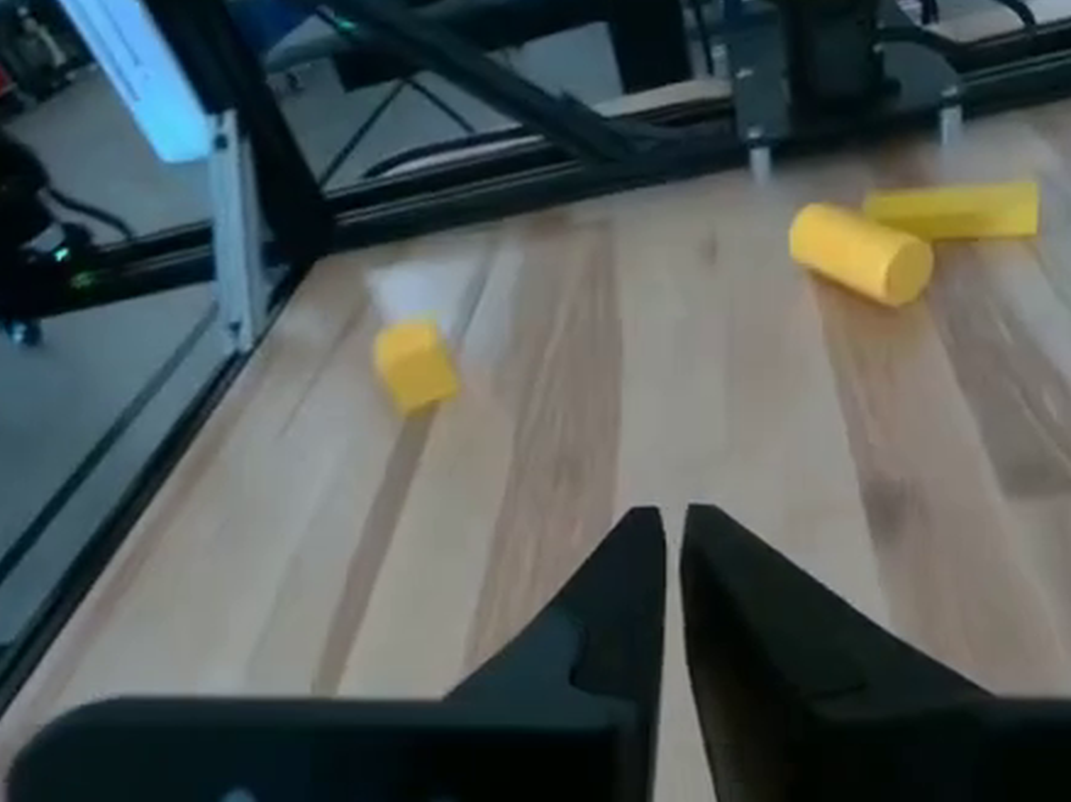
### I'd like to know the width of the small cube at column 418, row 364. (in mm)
36 millimeters

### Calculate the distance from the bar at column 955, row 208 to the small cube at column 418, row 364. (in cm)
25.9 centimeters

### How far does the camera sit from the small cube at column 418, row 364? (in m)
0.374 meters

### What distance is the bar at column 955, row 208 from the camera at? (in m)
0.364 meters

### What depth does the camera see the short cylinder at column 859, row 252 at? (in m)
0.345 meters

